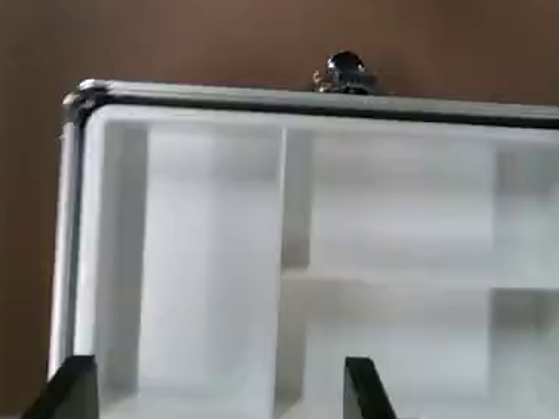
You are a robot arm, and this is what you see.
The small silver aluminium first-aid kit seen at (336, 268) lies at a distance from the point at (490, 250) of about 7.7 centimetres.
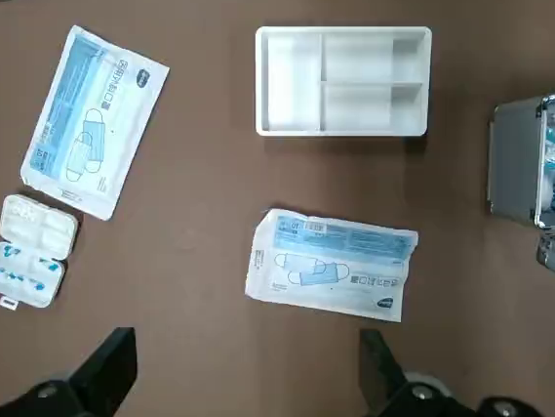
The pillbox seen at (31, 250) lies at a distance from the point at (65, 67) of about 27.9 centimetres.
